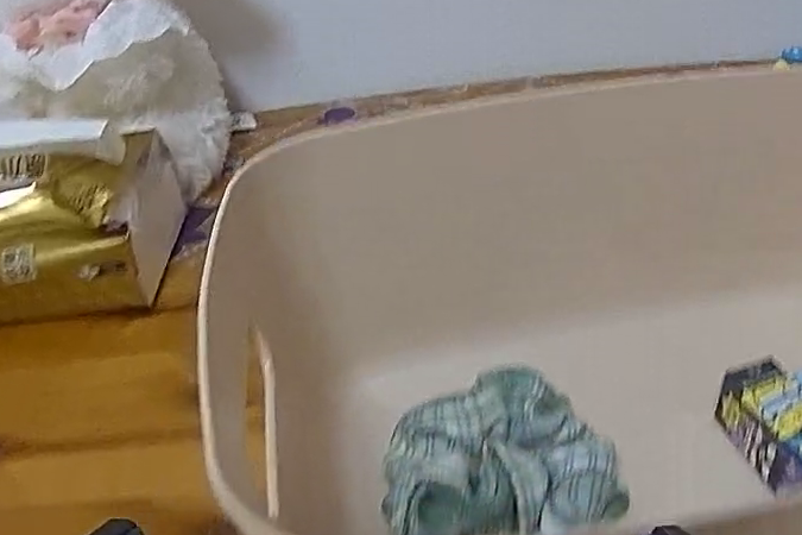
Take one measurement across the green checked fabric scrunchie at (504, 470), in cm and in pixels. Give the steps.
Physical size: about 8.6 cm
Edges: (383, 462), (613, 444)
Apparent size = sqrt((613 - 383)^2 + (462 - 444)^2) = 231 px
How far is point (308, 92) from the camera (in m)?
0.64
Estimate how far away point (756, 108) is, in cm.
34.0
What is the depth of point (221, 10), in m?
0.60
